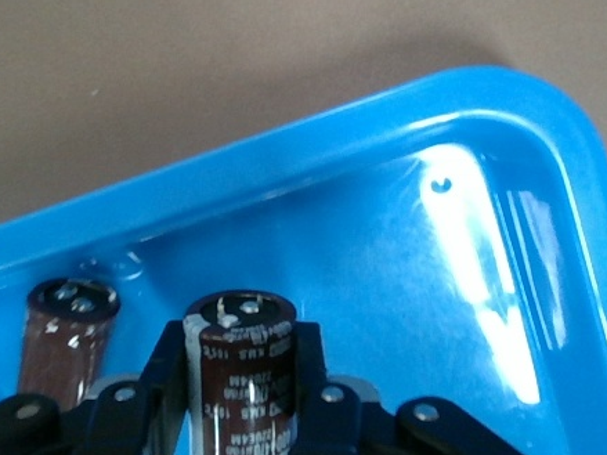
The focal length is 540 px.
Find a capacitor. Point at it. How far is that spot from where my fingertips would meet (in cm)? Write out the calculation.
Where the fingertips would meet: at (241, 371), depth ≈ 16.4 cm
Capacitor: at (69, 318), depth ≈ 16.7 cm
Forward = object depth − fingertip depth = 16.7 − 16.4 = 0.3 cm
Right of the fingertips ≈ -5.4 cm
Down from the fingertips ≈ -1.5 cm
Distance = √(forward² + right² + down²) = √(0.3² + (-5.4)² + (-1.5)²) = 5.6 cm
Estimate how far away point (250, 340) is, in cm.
12.9
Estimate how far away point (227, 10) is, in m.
0.169
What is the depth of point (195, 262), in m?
0.185
